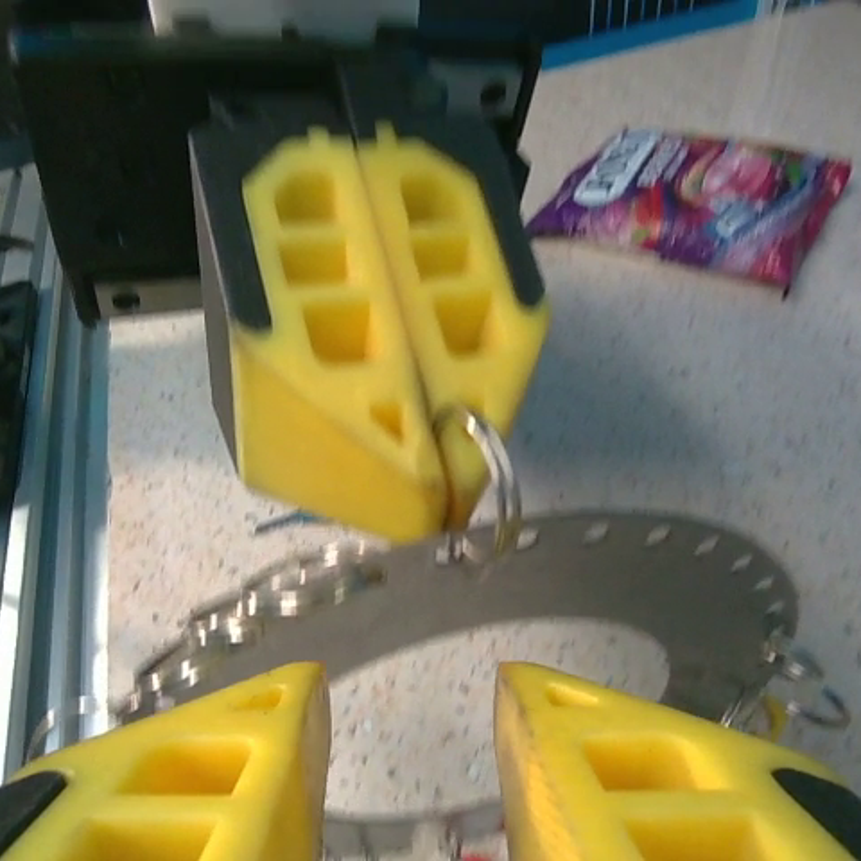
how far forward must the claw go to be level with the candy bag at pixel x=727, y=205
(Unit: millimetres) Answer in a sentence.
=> In the pointing direction, the distance still to close between the jaws and the candy bag at pixel x=727, y=205 is 351 mm.
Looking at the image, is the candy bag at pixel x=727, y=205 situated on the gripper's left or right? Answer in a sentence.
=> With the gripper as reference, the candy bag at pixel x=727, y=205 sits to the right.
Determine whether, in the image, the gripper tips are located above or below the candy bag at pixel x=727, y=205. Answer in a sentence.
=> In the image, the gripper tips are below the candy bag at pixel x=727, y=205.
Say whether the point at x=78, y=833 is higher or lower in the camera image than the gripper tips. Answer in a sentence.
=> The point at x=78, y=833 is lower in the camera image.
